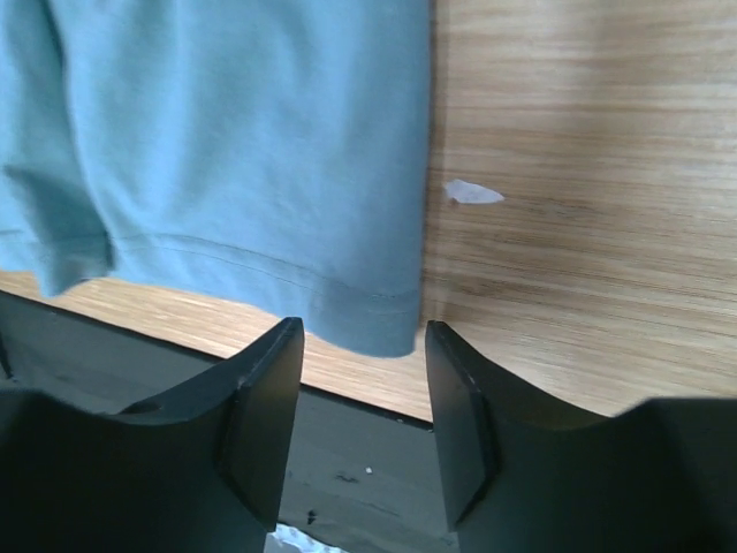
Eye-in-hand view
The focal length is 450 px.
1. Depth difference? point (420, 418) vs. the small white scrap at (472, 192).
5.3 cm.
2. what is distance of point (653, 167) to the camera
10.6 cm.
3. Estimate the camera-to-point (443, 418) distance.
11.4 cm.
